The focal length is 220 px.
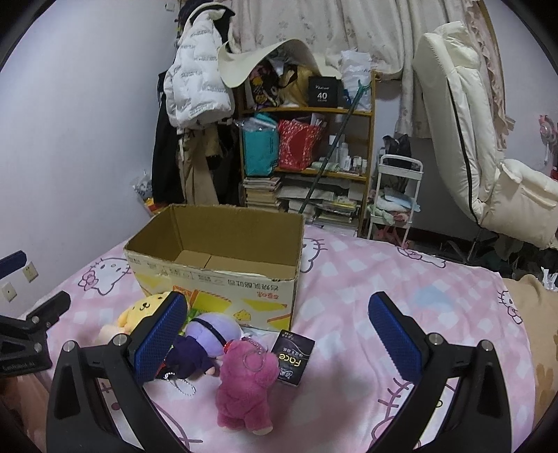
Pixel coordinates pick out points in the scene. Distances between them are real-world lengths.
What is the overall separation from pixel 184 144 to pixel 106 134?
19.55 inches

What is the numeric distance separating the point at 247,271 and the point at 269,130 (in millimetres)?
818

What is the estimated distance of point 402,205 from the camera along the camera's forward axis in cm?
84.0

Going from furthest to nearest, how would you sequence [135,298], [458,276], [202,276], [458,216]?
[458,216] > [458,276] > [135,298] > [202,276]

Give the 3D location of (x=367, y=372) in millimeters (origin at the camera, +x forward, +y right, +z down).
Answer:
(210, 112, 177)

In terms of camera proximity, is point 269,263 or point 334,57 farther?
point 334,57

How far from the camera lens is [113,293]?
1.007ft

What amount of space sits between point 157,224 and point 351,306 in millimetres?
344

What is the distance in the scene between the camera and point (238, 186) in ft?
4.013

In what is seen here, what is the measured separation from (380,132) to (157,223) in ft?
3.941

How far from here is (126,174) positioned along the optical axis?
1008 mm

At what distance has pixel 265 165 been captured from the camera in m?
1.076

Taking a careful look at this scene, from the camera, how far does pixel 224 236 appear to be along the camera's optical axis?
0.375 meters

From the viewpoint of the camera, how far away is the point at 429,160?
3.174 ft

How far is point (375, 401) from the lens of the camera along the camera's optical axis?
0.172 m

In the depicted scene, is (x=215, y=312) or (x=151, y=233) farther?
(x=151, y=233)

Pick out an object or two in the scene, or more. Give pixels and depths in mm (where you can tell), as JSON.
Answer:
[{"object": "yellow plush", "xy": [143, 310], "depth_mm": 215}, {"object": "cluttered wooden shelf", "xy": [307, 139], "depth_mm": 977}, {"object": "bed sheet", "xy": [383, 278], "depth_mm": 358}, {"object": "purple doll", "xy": [205, 334], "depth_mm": 217}, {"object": "white cart", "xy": [394, 198], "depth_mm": 881}, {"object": "cream recliner", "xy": [470, 139]}]

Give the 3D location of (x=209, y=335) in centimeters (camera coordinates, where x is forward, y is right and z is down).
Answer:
(21.7, -7.8, 11.8)
